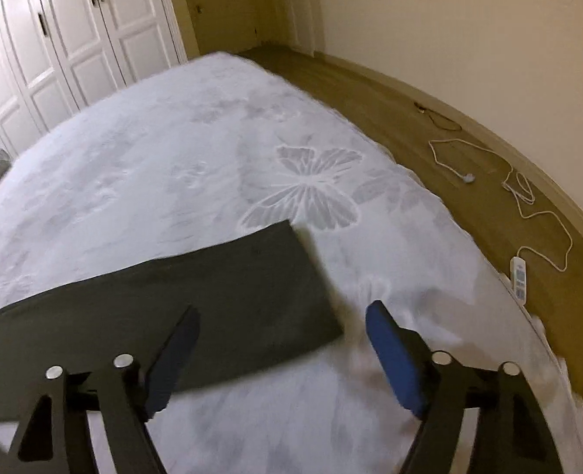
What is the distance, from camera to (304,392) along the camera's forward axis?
14.5 centimetres

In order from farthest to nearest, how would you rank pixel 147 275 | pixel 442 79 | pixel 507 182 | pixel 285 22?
pixel 285 22, pixel 442 79, pixel 507 182, pixel 147 275

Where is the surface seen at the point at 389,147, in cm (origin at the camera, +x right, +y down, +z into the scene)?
(45.4, -41.1, 113.7)

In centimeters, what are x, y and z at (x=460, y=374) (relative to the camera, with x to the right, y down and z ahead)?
(5.3, 4.3, 6.4)

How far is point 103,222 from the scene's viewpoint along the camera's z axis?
278 mm

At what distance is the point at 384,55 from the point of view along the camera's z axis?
1.476 m

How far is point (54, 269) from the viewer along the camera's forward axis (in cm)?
23.6

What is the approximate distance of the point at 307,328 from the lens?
0.541 feet

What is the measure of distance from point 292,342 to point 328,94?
5.980 ft

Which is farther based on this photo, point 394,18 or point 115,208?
point 394,18

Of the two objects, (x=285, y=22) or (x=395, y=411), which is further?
(x=285, y=22)

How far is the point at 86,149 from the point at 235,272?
58.1 cm

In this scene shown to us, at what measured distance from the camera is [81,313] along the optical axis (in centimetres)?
18.9

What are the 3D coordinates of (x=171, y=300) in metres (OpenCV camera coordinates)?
(-0.093, 0.050, 0.191)

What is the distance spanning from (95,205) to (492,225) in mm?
1112

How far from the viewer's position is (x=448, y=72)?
1.085 m

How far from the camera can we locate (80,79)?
3.830ft

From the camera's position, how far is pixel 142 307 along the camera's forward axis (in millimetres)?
189

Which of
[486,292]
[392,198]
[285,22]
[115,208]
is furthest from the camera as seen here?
[285,22]

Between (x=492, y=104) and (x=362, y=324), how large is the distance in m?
1.416

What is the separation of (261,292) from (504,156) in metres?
1.420

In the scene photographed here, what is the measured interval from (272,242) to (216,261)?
4.8 centimetres

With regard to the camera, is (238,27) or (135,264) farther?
(238,27)
